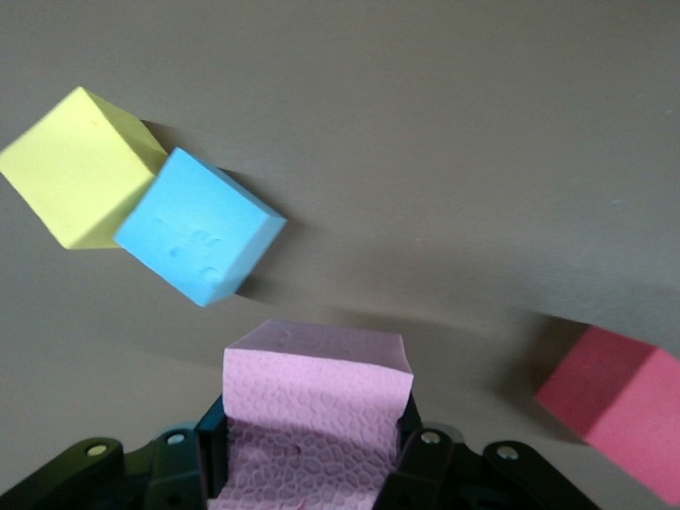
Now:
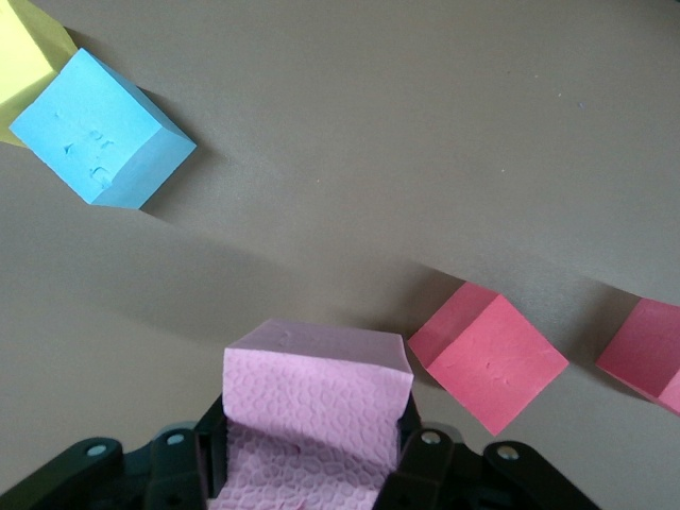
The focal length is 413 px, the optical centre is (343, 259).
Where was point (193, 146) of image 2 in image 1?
[284, 221]
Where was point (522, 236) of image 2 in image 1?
[646, 268]
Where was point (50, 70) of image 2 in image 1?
[148, 174]
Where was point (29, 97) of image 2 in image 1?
[130, 204]
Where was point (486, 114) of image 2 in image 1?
[588, 143]
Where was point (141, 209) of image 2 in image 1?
[239, 293]
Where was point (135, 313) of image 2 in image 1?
hidden
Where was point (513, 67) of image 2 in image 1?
[612, 89]
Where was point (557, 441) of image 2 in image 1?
out of view
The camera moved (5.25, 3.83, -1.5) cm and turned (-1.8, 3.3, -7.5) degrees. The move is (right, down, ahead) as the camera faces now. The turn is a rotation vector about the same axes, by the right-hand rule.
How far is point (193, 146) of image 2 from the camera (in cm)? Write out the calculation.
Match in image 1: (284, 221)
Lens distortion: small
Without the rotation = (284, 221) rotated by (1.8, -3.3, 7.5) degrees = (266, 198)
Shift in x = 266 - 193 = 73 px
Pixels from centre = 266 - 343 = -77 px
Depth = (focal length · move right - pixels from centre · move ahead) / shift = (413 · 5.25 - (-77) · (-1.5)) / 73 = (2168.25 - 115.5) / 73 = 2052.75 / 73 = 28.1 cm
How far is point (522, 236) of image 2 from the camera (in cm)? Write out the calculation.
Match in image 1: (646, 268)
Lens distortion: small
Without the rotation = (646, 268) rotated by (1.8, -3.3, 7.5) degrees = (608, 291)
Shift in x = 608 - 522 = 86 px
Pixels from centre = 608 - 343 = 265 px
Depth = (focal length · move right - pixels from centre · move ahead) / shift = (413 · 5.25 - 265 · (-1.5)) / 86 = (2168.25 - (-397.5)) / 86 = 2565.75 / 86 = 29.8 cm
